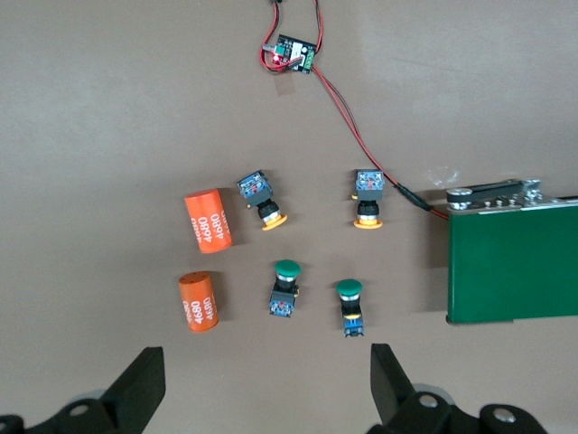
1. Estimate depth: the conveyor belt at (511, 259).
The depth of the conveyor belt at (511, 259) is 43.2 cm.
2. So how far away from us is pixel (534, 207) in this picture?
From where the picture was taken, pixel (534, 207) is about 41.4 cm away.
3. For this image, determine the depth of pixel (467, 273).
Seen from the camera, pixel (467, 273) lies at a depth of 44.3 cm.
